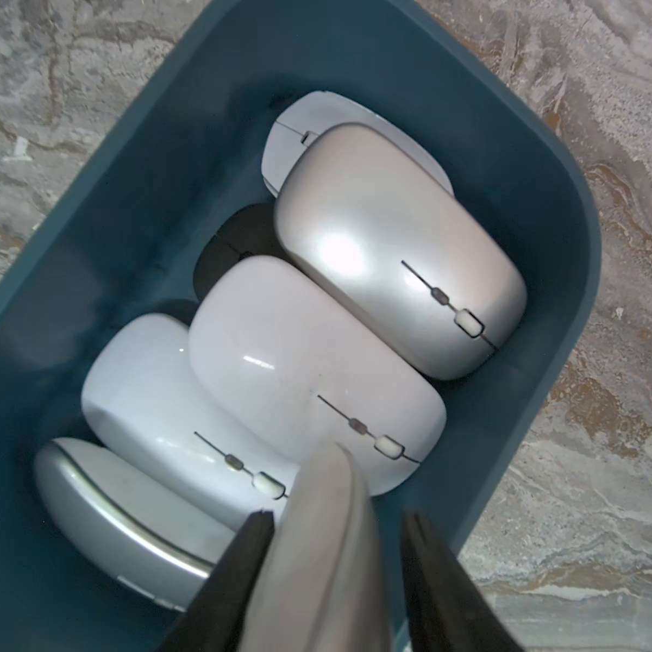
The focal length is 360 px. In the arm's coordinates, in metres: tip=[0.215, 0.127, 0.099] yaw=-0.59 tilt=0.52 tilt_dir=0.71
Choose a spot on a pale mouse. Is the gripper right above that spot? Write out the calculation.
Pale mouse: pixel (325, 565)
Where the gripper would land: (343, 529)
Gap right in the image: about -0.006 m
Gap up in the image: about 0.002 m
Image right, in the arm's axes = (cos(yaw), sin(yaw)) = (cos(-0.59), sin(-0.59)) = (0.831, -0.556)
Image up, in the arm's axes = (-sin(yaw), cos(yaw)) = (0.556, 0.831)
Move = gap right * image right + gap up * image up = -0.006 * (0.831, -0.556) + 0.002 * (0.556, 0.831) = (-0.004, 0.005) m
Target = tip + move = (0.215, 0.127) + (-0.004, 0.005) = (0.211, 0.132) m
Length of the move = sqrt((-0.004)^2 + 0.005^2) = 0.006 m
Lined up (within 0.02 m)? 0.006 < 0.02, so yes
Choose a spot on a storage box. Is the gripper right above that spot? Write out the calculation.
Storage box: pixel (569, 238)
Where the gripper would land: (343, 529)
Gap right in the image: about 0.096 m
Gap up in the image: about 0.085 m
Image right, in the arm's axes = (cos(yaw), sin(yaw)) = (cos(-0.59), sin(-0.59)) = (0.831, -0.556)
Image up, in the arm's axes = (-sin(yaw), cos(yaw)) = (0.556, 0.831)
Move = gap right * image right + gap up * image up = 0.096 * (0.831, -0.556) + 0.085 * (0.556, 0.831) = (0.127, 0.017) m
Target = tip + move = (0.215, 0.127) + (0.127, 0.017) = (0.342, 0.144) m
Length of the move = sqrt(0.127^2 + 0.017^2) = 0.128 m
Lined up (within 0.02 m)? 0.128 >= 0.02, so no
